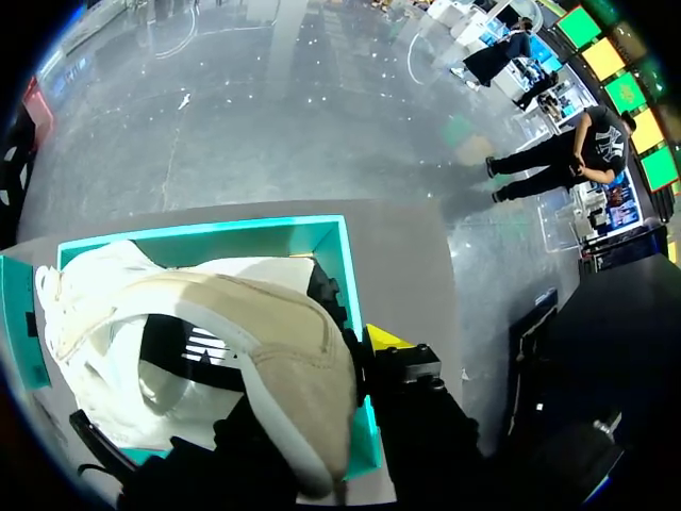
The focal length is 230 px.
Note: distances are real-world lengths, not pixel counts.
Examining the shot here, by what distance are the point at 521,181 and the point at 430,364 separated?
222.4 cm

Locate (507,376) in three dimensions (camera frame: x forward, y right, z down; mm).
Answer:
(1419, 1526, 1213)

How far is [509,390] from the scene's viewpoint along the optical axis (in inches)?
55.24

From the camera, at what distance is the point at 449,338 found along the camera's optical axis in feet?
1.287

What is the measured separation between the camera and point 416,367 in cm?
7.0

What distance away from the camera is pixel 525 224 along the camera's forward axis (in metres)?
1.943

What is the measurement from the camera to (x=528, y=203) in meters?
2.091

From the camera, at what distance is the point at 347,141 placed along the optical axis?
4.496ft

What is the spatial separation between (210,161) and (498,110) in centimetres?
409.0

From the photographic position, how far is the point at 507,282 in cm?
160.9

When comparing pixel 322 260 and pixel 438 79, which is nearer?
pixel 322 260

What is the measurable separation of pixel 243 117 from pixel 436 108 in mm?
1825

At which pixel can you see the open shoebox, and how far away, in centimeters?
(213,229), 17.6 centimeters

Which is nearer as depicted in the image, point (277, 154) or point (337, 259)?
point (337, 259)

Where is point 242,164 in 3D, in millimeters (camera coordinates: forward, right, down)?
(1118, -566, -457)

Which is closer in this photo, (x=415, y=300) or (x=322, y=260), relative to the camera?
(x=322, y=260)

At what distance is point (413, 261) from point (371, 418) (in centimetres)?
28.5

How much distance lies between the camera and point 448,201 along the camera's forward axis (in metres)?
1.543
